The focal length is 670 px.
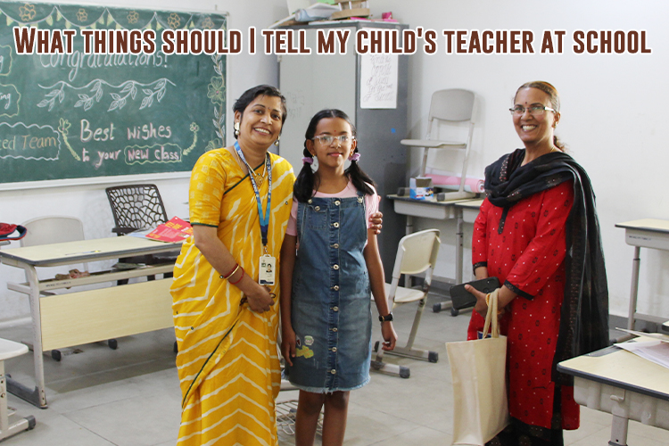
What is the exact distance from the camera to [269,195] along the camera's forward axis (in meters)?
2.20

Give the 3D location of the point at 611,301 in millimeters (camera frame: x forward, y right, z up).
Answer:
(4840, 1996, -569)

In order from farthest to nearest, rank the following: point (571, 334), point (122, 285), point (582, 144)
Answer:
point (582, 144) > point (122, 285) > point (571, 334)

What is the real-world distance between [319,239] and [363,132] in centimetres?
354

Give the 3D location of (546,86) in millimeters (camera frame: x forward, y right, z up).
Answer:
(2242, 707, 454)

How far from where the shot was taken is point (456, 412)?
6.75ft

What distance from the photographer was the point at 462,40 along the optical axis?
18.6ft

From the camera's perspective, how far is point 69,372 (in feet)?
12.6

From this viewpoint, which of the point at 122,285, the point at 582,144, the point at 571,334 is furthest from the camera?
the point at 582,144

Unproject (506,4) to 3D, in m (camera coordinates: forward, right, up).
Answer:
(5.30, 1.36, 1.72)

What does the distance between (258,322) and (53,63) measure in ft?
11.5

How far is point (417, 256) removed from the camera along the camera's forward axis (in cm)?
398

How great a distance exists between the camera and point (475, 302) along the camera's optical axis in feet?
7.65

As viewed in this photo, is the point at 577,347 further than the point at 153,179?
No

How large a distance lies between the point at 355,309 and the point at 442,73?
399 centimetres

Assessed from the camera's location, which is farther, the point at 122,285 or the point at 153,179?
the point at 153,179

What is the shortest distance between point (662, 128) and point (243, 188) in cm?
342

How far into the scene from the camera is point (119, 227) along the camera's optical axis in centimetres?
489

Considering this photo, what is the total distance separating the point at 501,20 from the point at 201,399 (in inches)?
166

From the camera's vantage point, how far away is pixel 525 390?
7.36ft

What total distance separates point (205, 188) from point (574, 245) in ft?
3.93

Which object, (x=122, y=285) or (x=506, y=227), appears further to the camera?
(x=122, y=285)

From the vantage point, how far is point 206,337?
2207 millimetres
